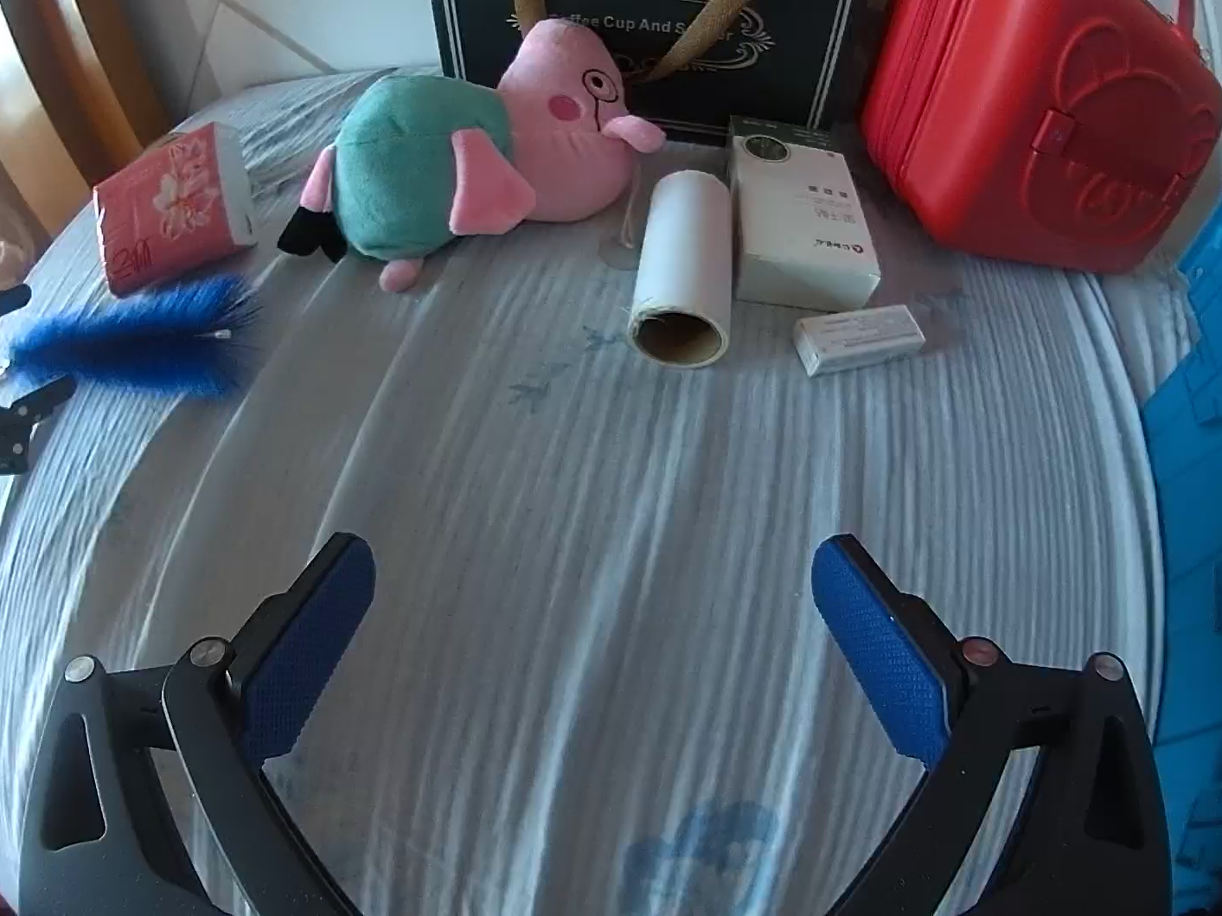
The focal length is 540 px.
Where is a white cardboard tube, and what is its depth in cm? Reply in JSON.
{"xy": [679, 301], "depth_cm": 22.7}
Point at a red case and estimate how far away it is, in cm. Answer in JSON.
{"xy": [1010, 140], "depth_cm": 20.3}
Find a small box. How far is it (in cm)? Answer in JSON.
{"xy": [803, 230], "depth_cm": 25.9}
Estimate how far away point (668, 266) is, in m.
0.237
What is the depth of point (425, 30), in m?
0.419
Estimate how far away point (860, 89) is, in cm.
30.0
